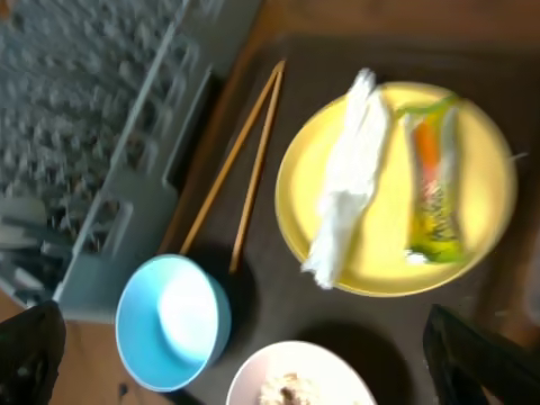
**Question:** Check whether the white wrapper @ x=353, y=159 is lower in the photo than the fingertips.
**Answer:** no

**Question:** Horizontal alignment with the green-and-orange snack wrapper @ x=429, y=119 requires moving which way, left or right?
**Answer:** right

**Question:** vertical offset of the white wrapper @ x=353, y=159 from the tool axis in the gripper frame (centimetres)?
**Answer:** down by 3.1cm

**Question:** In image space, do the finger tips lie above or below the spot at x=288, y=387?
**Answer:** above

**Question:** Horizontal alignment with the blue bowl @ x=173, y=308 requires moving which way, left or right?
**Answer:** left

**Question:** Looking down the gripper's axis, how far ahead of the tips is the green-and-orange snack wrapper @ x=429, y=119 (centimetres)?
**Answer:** approximately 23.0cm

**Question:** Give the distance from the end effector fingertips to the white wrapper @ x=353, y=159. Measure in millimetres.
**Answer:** approximately 266mm

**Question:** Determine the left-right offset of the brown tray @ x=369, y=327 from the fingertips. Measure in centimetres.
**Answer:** right by 10.5cm

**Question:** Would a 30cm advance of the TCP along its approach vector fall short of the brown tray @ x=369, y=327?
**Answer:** no

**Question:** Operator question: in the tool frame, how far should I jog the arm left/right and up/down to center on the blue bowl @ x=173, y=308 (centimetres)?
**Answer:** left by 7.1cm, down by 19.3cm

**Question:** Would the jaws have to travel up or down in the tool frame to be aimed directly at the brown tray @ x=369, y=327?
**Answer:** down

